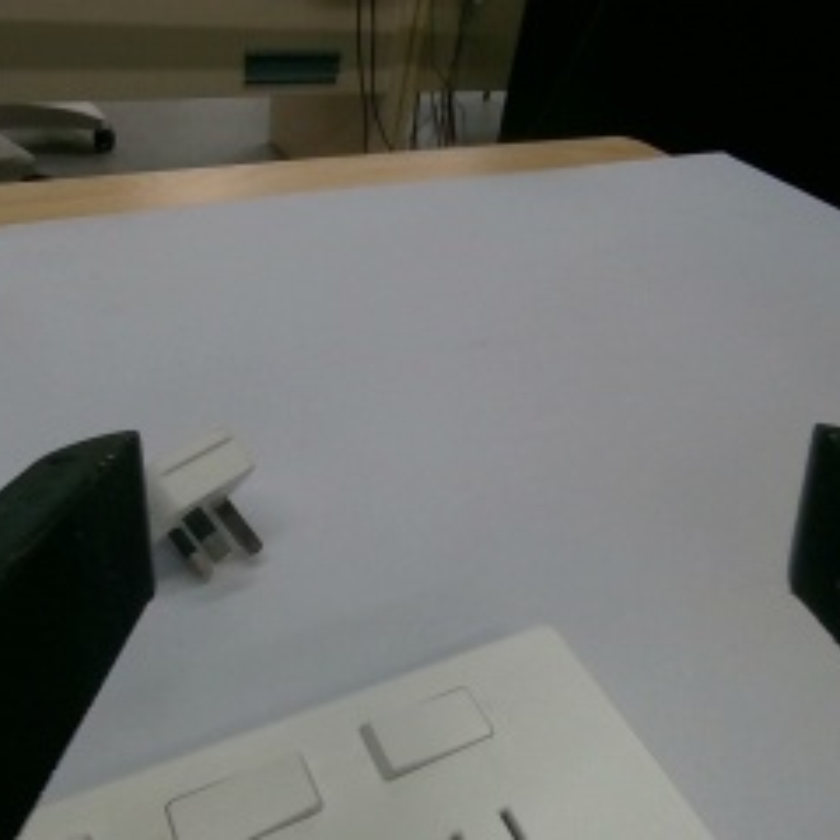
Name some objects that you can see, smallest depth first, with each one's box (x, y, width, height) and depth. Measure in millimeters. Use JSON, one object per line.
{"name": "white power strip", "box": [24, 626, 686, 214], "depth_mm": 177}
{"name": "white plug adapter", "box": [147, 430, 115, 151], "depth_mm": 214}

